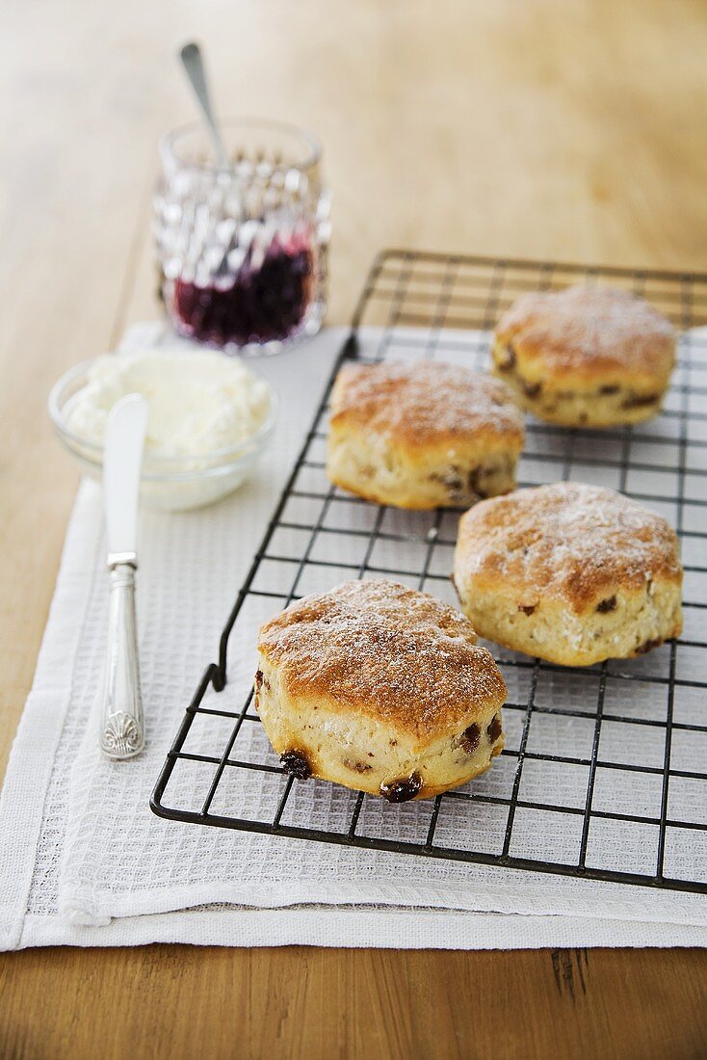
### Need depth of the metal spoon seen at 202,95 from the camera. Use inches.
26.9 in

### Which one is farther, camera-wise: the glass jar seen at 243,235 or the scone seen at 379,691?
the glass jar

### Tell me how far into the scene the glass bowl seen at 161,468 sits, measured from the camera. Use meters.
0.574 m

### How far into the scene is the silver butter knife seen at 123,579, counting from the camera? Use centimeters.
53.1 cm

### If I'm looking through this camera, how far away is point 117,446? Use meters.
0.563 m

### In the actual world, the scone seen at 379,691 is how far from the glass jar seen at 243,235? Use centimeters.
27.3 cm

